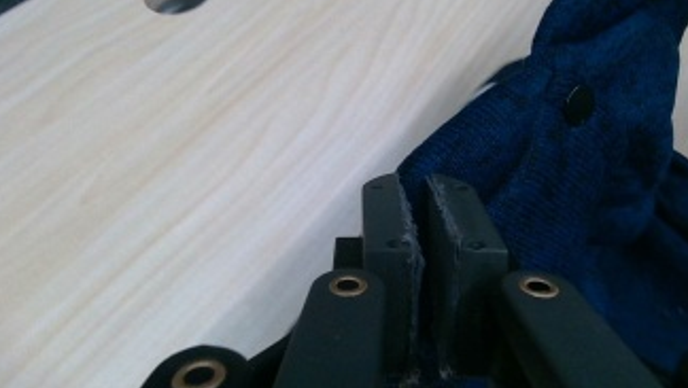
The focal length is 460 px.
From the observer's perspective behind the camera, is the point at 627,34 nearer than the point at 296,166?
Yes

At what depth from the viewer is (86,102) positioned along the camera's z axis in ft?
1.004

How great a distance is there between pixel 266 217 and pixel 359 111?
0.302ft

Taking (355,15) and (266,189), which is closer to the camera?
(266,189)

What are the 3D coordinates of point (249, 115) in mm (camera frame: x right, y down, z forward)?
(-59, -50, 295)

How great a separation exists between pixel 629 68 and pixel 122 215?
250 mm

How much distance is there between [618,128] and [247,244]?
0.183 meters

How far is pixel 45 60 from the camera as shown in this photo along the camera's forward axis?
1.074ft

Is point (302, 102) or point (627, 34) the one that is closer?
point (627, 34)

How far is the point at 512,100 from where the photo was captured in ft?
0.341

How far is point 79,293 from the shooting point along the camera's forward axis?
0.239 metres

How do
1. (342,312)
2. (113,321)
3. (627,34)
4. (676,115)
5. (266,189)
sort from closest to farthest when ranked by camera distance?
1. (342,312)
2. (627,34)
3. (113,321)
4. (266,189)
5. (676,115)

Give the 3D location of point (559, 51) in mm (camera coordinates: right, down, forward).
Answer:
(59, -39, 122)

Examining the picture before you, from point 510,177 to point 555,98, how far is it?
0.027m

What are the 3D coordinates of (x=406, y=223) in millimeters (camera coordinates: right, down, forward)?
(12, 5, 85)

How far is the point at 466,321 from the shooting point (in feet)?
0.251

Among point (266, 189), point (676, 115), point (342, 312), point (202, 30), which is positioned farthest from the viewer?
point (202, 30)

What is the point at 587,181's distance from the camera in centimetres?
11.8

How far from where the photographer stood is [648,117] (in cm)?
14.6

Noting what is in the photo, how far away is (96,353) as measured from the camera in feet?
0.736

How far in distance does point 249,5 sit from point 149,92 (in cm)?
10.4

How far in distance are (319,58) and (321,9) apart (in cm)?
5.2

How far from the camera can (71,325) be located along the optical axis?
23.2 cm
